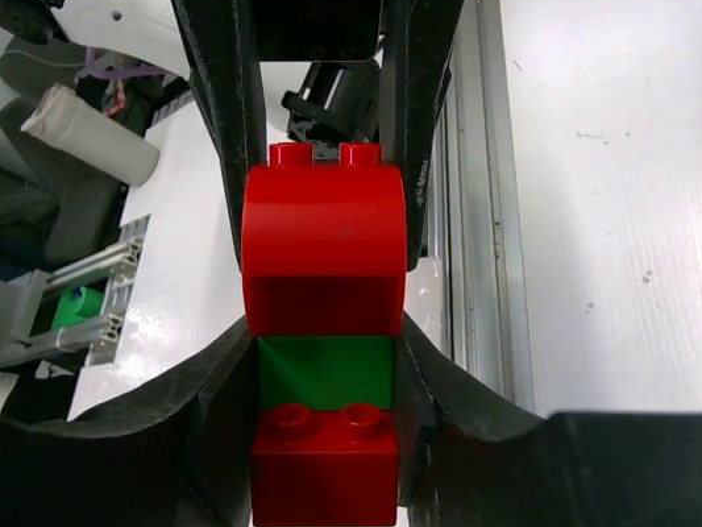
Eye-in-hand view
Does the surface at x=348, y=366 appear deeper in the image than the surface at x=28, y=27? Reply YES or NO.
NO

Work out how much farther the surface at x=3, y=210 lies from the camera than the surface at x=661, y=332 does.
223.4 cm

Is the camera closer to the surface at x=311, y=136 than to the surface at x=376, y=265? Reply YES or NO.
NO

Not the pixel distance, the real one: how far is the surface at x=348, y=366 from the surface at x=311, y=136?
32.4 cm

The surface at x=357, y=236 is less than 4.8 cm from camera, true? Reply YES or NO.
NO

